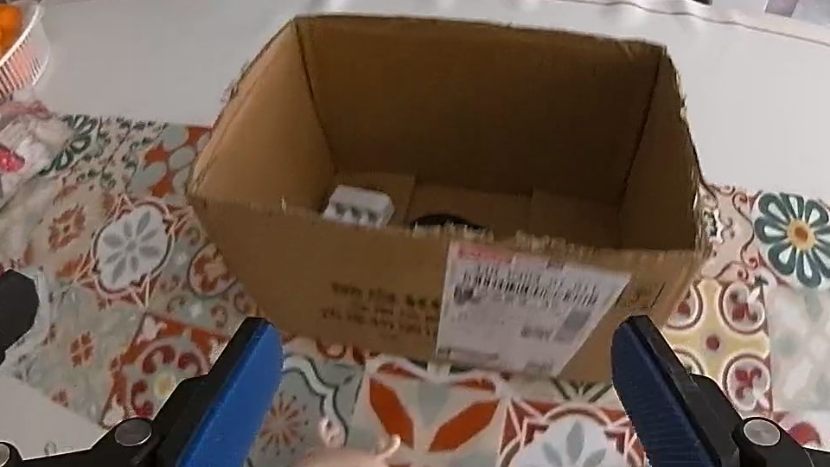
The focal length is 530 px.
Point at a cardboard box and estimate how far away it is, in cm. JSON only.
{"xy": [551, 140], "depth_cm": 35.3}
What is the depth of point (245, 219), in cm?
22.7
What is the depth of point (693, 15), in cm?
56.5
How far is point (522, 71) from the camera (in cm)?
31.5
